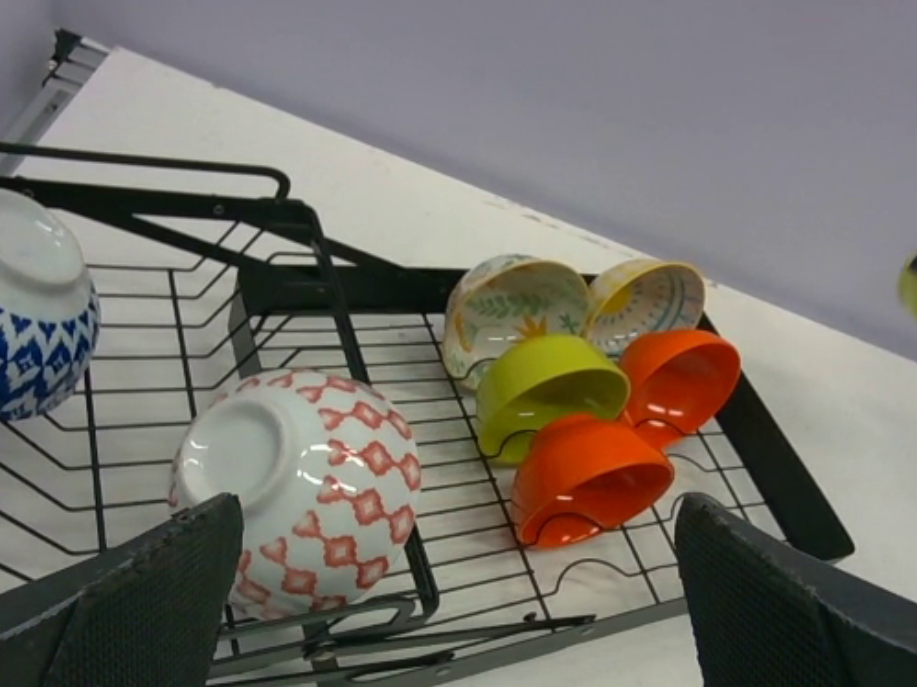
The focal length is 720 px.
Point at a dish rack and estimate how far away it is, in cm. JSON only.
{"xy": [70, 487], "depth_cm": 39.8}
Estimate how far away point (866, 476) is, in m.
0.715
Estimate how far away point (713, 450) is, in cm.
61.6
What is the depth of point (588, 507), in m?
0.494
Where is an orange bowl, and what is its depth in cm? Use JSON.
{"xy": [590, 474], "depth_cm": 42.3}
